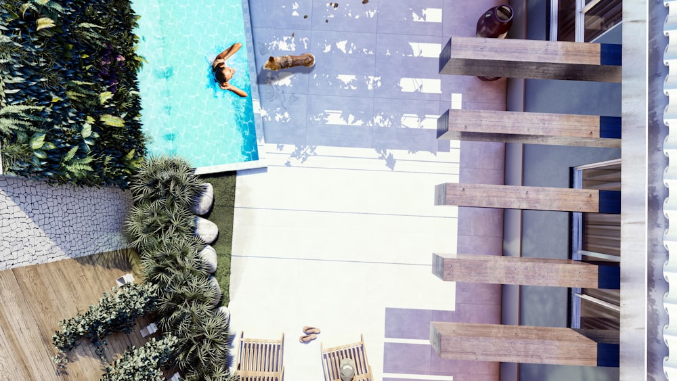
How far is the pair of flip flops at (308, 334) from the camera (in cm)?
591.0
